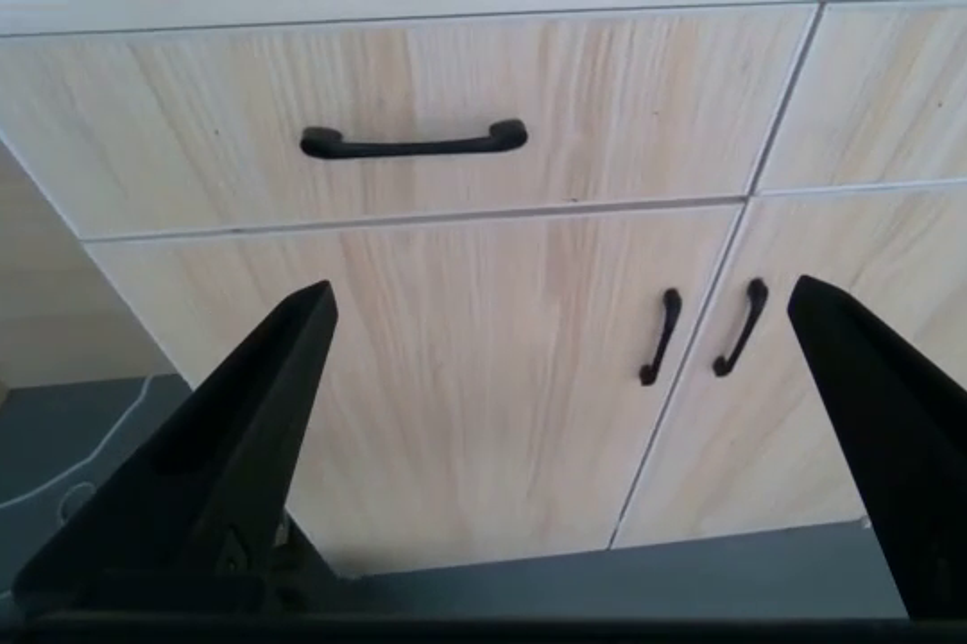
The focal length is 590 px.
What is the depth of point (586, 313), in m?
0.507
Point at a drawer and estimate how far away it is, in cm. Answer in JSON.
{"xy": [151, 122], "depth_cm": 31.2}
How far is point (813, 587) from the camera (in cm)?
104.4
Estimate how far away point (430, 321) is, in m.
0.483
